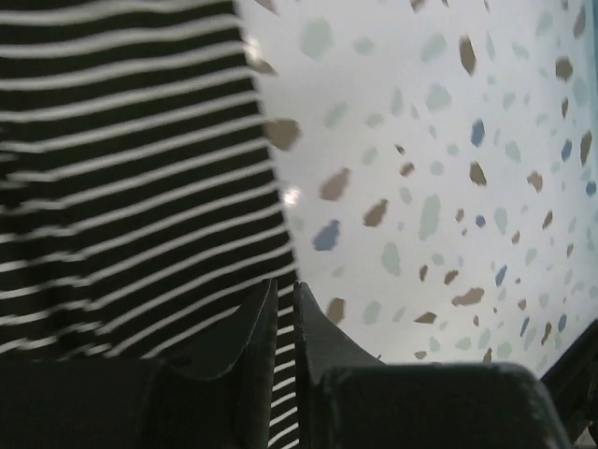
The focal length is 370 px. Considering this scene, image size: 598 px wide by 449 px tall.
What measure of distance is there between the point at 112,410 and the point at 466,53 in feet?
0.794

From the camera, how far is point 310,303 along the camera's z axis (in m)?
0.114

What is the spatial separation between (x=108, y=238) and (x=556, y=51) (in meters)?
0.297

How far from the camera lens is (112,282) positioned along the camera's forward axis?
0.140 metres

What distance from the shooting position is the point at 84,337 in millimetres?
138

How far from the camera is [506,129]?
0.237m

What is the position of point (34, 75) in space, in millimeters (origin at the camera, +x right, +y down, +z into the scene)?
(-90, -51, 120)

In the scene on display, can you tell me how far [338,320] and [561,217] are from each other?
0.208m

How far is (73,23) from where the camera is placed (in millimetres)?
124

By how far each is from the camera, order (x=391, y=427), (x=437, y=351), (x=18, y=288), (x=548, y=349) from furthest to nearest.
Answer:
(x=548, y=349)
(x=437, y=351)
(x=18, y=288)
(x=391, y=427)

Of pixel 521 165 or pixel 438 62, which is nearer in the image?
pixel 438 62

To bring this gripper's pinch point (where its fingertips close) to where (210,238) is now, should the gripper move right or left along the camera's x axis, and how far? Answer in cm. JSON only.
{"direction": "left", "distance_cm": 3.3}

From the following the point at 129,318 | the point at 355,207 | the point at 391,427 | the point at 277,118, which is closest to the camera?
the point at 391,427

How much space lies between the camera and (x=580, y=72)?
263mm

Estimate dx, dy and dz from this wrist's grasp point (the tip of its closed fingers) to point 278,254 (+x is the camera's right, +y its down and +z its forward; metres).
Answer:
(-0.004, -0.011, 0.028)

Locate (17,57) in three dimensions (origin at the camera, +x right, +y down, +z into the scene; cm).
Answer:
(-9.4, -5.5, 11.8)

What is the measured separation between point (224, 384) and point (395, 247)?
0.559ft

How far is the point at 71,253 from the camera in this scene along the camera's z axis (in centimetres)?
13.2

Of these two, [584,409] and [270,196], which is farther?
[584,409]

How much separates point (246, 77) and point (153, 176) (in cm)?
5.6

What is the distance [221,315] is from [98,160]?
8.3 cm

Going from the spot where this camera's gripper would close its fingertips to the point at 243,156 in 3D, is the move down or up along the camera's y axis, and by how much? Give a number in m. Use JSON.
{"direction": "up", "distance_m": 0.054}

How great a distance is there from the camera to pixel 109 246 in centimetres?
13.8

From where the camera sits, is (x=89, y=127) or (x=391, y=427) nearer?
(x=391, y=427)

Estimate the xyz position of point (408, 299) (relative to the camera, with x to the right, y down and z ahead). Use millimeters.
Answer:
(63, 44, 221)

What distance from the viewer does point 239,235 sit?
0.165 m

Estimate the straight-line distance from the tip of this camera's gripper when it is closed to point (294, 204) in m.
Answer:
0.046
